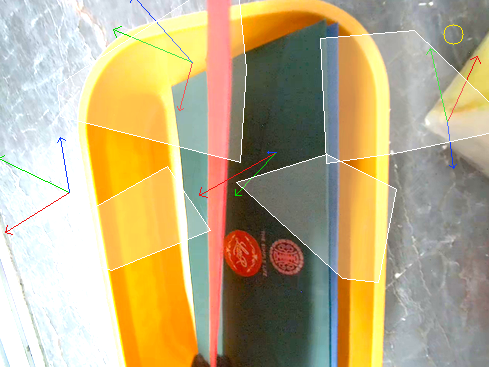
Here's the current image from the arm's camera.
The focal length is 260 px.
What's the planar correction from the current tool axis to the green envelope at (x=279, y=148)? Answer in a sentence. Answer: It needs 3.2 cm to the right and 5.7 cm up.
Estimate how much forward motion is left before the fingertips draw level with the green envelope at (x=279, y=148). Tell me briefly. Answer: Close to 7.8 cm.
